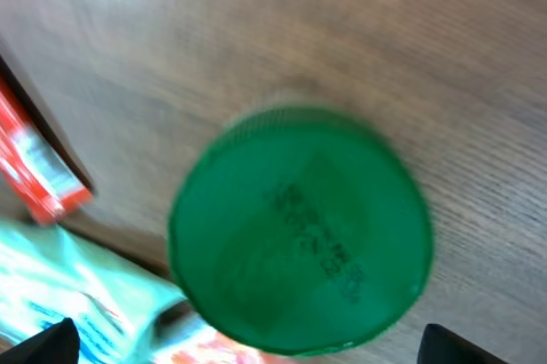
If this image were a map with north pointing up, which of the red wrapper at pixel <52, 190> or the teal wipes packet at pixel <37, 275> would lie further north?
The red wrapper.
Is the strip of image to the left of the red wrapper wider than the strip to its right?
No.
